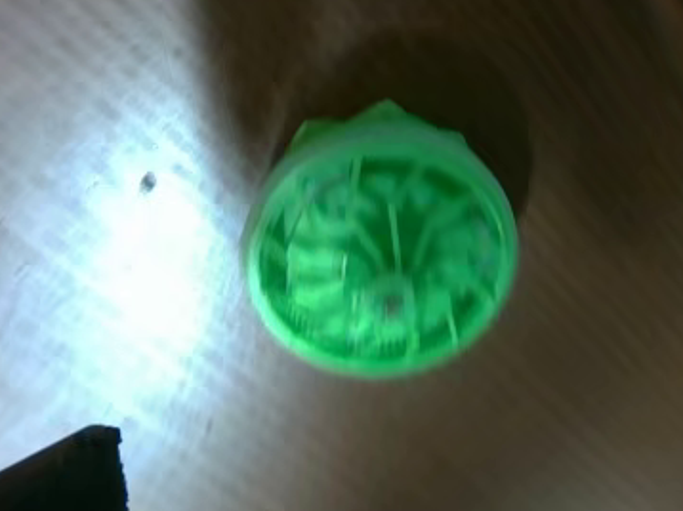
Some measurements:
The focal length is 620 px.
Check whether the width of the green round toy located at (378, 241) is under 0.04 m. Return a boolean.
False
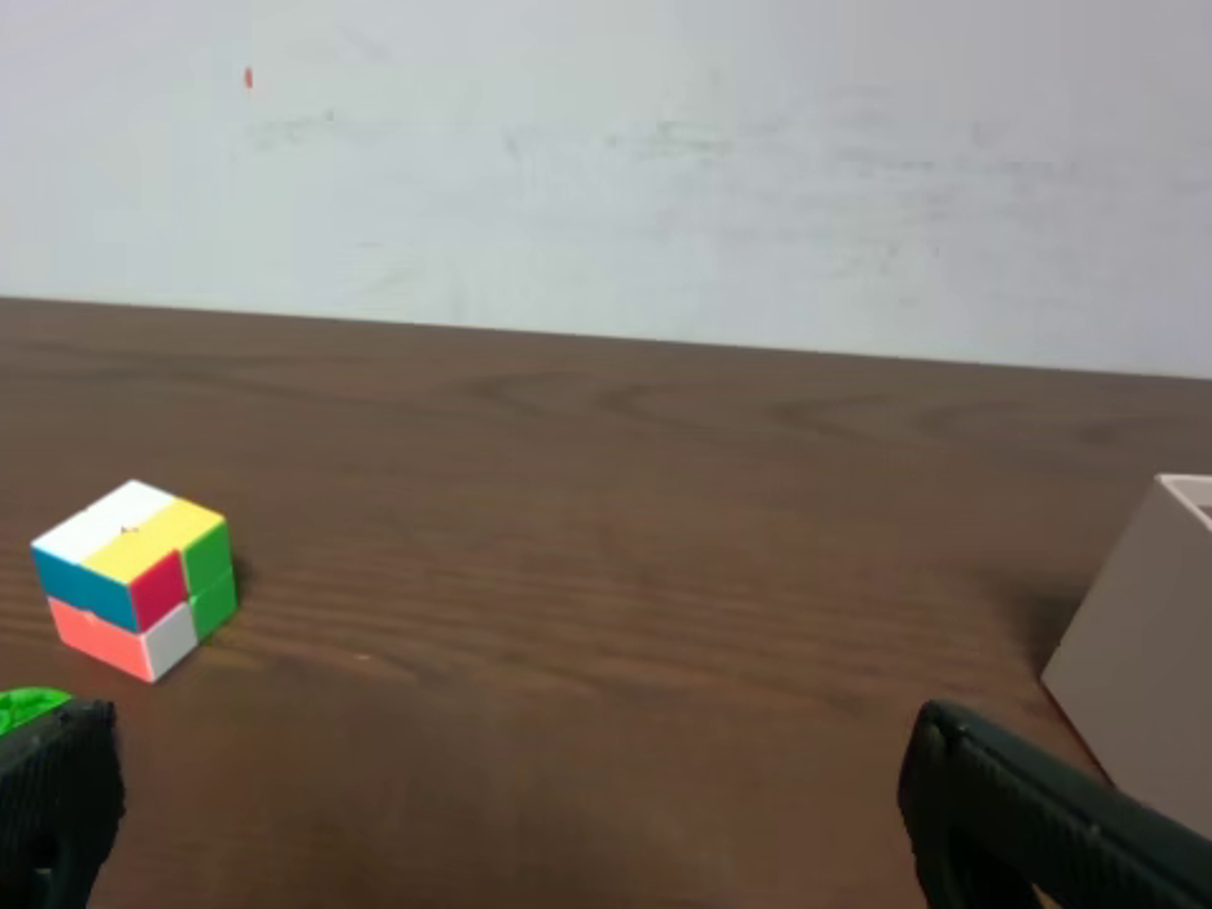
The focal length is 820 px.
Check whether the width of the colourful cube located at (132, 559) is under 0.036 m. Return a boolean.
False
